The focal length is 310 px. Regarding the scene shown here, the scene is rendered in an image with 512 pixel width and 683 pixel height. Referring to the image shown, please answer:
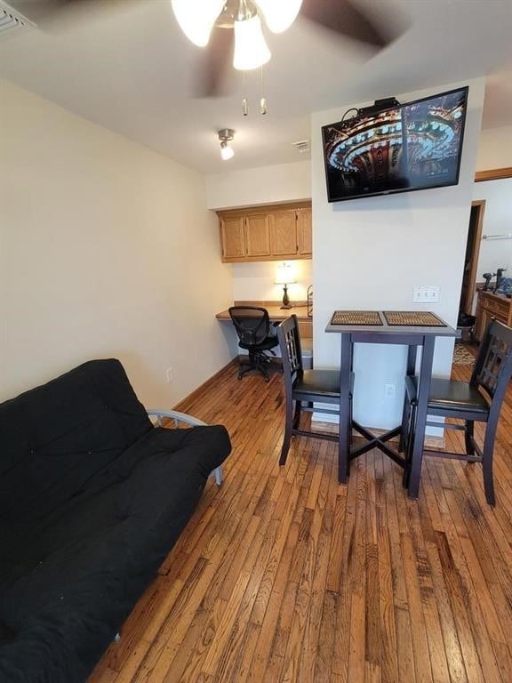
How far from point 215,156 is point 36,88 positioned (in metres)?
1.56

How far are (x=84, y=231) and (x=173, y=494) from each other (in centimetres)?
181

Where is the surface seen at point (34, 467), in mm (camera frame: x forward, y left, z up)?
(1530, 1102, -625)

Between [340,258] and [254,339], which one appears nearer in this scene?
[340,258]

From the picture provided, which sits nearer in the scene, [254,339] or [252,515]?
[252,515]

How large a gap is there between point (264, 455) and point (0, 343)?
1.87 meters

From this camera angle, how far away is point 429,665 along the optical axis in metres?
1.16

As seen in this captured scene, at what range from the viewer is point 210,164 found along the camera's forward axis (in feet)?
10.8

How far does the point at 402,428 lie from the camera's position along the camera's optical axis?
2.28 metres

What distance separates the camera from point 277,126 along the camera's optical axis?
2.39m

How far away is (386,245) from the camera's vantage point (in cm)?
228

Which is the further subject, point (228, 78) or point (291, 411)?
point (291, 411)

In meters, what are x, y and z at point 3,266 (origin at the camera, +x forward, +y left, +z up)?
(1.68, 1.38, 0.41)

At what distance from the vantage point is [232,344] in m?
4.57

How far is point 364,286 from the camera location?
2396mm

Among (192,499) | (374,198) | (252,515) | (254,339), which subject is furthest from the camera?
(254,339)

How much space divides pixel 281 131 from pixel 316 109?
40cm

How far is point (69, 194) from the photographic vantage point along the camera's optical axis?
6.63ft

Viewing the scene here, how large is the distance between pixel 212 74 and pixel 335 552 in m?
2.60

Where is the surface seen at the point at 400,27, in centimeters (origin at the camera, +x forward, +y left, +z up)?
(138, -65, 141)

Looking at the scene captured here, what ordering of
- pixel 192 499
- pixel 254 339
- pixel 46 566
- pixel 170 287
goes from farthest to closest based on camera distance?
pixel 254 339, pixel 170 287, pixel 192 499, pixel 46 566

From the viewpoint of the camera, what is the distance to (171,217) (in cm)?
305

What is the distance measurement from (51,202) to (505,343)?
9.16 feet
